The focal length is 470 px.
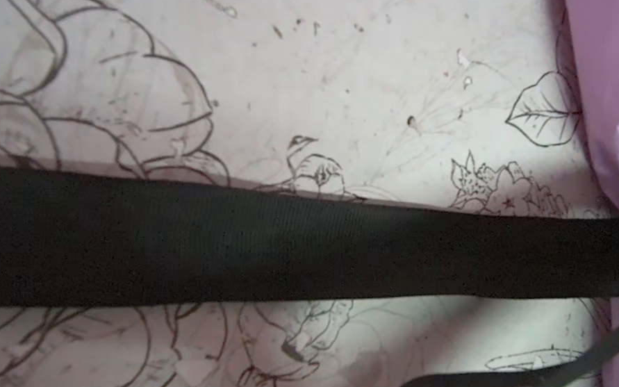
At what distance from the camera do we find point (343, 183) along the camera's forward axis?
127 mm

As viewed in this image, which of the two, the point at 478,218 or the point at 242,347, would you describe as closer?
the point at 242,347

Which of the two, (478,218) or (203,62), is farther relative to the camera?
(478,218)

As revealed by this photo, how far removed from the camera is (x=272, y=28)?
0.12 metres

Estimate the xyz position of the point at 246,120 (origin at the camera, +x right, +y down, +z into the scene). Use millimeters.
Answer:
(-14, -17, 119)

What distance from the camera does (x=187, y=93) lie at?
0.374ft

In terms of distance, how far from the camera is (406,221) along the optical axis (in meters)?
0.13

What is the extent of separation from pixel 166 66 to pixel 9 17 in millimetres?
28

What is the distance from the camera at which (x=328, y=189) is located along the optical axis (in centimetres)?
12.6

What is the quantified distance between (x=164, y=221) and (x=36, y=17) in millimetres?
45

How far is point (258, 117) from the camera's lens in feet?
0.39

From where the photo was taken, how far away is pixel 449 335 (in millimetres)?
138

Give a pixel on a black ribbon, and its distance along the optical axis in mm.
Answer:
[251,249], 114 mm

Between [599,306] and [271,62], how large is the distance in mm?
148

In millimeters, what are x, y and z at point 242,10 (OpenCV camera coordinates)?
(-15, -42, 120)

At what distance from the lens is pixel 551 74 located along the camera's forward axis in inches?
6.41

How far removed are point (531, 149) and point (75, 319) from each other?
141 millimetres
